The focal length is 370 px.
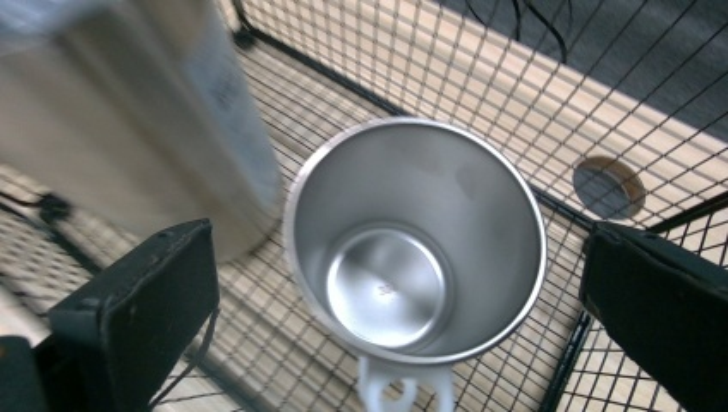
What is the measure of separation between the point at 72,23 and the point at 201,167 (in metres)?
0.065

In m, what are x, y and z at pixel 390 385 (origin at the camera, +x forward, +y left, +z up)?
(0.202, -0.015, -0.098)

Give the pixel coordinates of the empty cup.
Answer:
[416,246]

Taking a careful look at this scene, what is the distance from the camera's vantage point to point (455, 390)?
0.665ft

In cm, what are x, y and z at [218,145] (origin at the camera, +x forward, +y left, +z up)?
(13.8, 5.4, 2.2)

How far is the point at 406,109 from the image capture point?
0.279m

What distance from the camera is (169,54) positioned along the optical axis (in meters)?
0.099

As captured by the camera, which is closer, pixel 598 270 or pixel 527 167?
pixel 598 270

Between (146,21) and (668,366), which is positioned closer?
(668,366)

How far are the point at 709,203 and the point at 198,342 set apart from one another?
0.889ft

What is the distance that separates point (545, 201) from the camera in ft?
0.808

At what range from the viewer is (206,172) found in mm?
142

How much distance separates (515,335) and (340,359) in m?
0.102

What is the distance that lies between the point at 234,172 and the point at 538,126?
224mm

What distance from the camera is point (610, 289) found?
7.5 centimetres

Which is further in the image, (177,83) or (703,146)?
(703,146)

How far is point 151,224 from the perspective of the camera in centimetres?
15.3

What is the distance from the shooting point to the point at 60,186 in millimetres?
121
